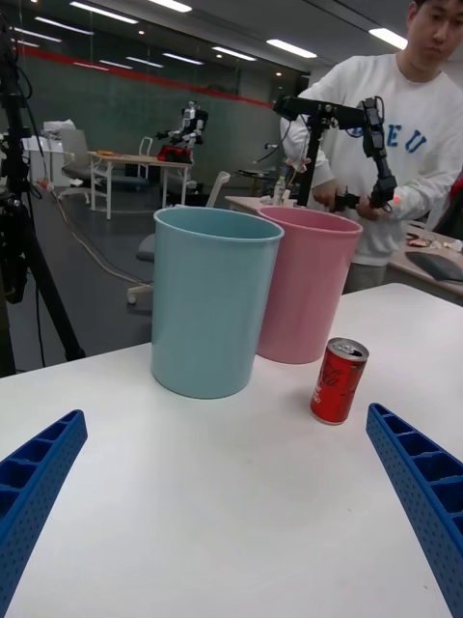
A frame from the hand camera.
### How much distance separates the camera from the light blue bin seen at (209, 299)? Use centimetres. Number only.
39.5

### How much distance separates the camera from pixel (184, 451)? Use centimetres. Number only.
38.3

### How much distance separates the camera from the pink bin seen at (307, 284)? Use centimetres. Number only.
51.0

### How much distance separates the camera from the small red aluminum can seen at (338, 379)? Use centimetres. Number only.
42.9

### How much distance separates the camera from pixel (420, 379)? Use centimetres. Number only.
59.1

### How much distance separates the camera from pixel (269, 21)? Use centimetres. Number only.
439.1

